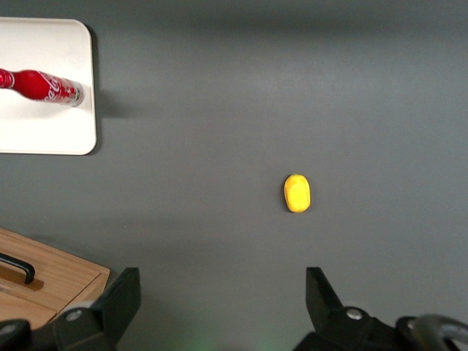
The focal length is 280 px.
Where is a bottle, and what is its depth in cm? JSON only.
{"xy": [36, 85], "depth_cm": 45.6}
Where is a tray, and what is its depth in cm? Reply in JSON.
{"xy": [54, 47], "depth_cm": 56.3}
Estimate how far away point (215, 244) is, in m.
0.631
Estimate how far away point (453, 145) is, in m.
0.597
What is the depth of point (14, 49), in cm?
56.4
